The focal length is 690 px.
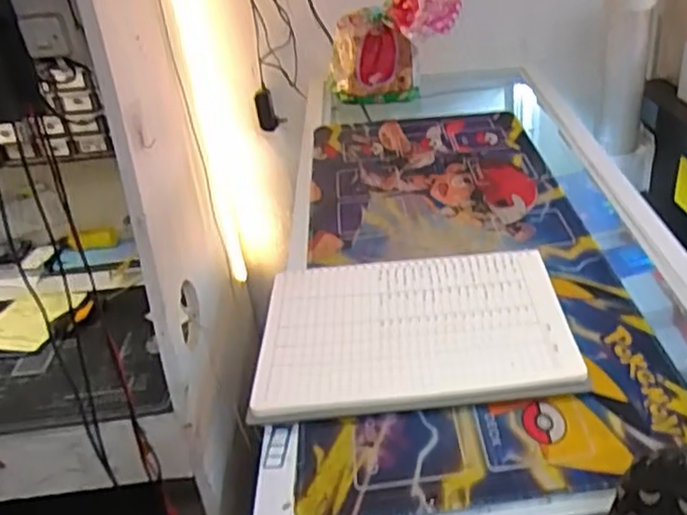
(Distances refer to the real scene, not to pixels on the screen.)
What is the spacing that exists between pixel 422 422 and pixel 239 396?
2.473 ft

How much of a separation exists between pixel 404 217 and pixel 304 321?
216mm

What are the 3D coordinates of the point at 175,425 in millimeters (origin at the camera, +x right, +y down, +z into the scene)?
(-214, 222, 961)

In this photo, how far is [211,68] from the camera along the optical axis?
1.095 metres

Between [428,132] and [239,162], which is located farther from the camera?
[239,162]

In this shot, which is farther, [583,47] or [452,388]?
[583,47]

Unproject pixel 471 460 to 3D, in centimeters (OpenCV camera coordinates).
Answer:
(9.1, 14.1, 47.7)

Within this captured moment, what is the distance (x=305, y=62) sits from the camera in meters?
1.124

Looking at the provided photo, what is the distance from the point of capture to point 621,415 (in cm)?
49.1

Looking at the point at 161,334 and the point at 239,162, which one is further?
the point at 239,162

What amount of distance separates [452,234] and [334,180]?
0.181 m

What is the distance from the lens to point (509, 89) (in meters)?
1.183

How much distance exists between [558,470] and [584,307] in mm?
185

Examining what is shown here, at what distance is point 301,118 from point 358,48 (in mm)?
233

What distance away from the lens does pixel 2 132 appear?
1.047 metres

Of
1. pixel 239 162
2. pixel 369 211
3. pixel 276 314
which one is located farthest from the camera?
pixel 239 162

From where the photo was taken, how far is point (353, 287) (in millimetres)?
645

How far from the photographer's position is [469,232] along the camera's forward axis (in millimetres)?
729

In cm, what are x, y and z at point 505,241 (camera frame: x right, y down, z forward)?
(17.1, -1.7, 70.3)

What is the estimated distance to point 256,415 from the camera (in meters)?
0.528

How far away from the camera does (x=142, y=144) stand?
84.5 centimetres

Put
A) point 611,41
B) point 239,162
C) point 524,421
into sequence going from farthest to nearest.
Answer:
1. point 239,162
2. point 611,41
3. point 524,421

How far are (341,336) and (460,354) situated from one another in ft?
0.338
